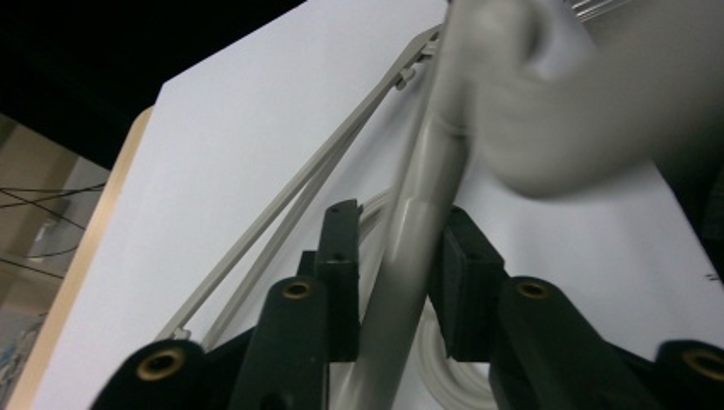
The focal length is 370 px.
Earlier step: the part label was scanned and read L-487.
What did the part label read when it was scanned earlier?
L-487
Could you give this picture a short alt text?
Dark gripper fingers on either side of a grey tube above a white tabletop.
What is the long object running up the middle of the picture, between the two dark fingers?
A grey tube or rod
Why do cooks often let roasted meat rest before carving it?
So it keeps more of its juices
which one closer to camera, the spot at (692, 323) or the bar seen at (427, 195)?
bar seen at (427, 195)
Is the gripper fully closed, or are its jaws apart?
Jaws apart, partly open
How distant is the spot at (535, 306) from the bar seen at (427, 195), in centimeters? No need to be exact. Leave out the unit.
3
distance from the spot at (519, 332) to the spot at (376, 101), in centimeters? No need to be exact. Leave out the unit.
22
Can you tell if the spot at (519, 332) is closer to the camera than the spot at (448, 313)? (yes/no)
yes
